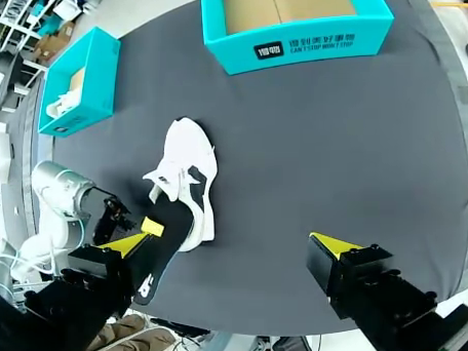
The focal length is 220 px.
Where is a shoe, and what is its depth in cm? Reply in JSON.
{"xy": [185, 174], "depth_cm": 42.1}
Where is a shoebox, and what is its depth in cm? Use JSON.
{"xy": [289, 3], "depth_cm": 44.9}
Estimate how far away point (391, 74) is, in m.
0.367
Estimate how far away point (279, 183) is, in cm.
43.6
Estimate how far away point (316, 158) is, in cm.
41.6
